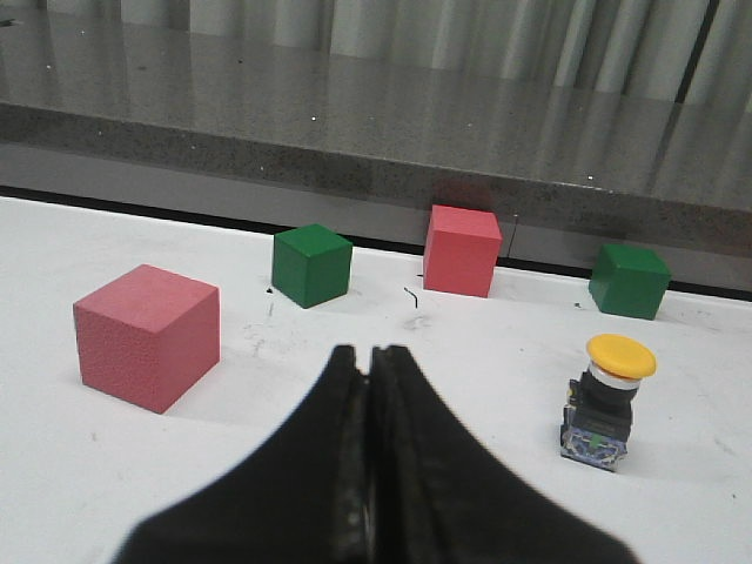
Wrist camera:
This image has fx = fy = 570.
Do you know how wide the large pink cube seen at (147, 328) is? About 92 millimetres across.
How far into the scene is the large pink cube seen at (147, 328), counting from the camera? I'd say 321 millimetres.
